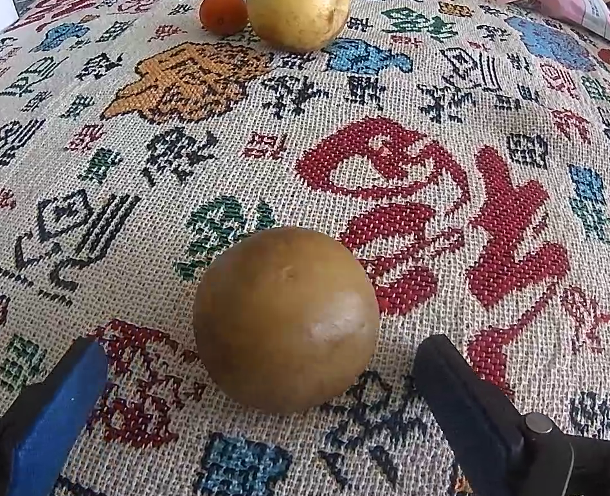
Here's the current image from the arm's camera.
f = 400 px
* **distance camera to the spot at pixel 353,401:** 11.0 centimeters
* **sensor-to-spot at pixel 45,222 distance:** 14.3 centimeters
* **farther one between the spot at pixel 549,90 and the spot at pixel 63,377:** The spot at pixel 549,90
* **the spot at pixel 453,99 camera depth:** 18.8 centimeters
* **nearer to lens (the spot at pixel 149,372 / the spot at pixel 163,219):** The spot at pixel 149,372
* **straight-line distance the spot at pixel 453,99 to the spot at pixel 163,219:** 15.5 centimeters
